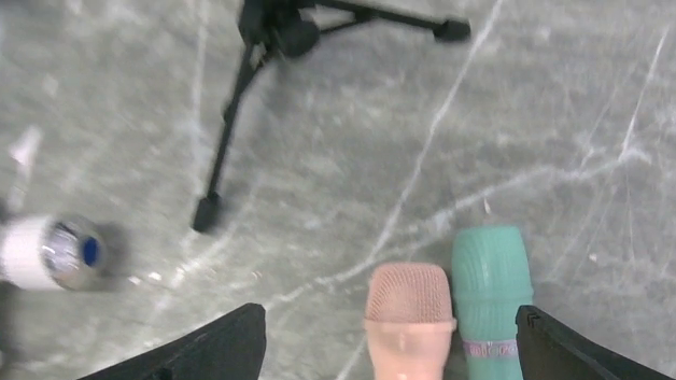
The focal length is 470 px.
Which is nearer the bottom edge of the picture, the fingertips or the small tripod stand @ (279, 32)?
the fingertips

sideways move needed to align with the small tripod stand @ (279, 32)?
left by 55 millimeters

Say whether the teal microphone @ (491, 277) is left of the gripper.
no

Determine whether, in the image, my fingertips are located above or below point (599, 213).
below

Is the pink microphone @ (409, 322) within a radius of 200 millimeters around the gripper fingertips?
yes

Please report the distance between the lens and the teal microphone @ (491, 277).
245 millimeters

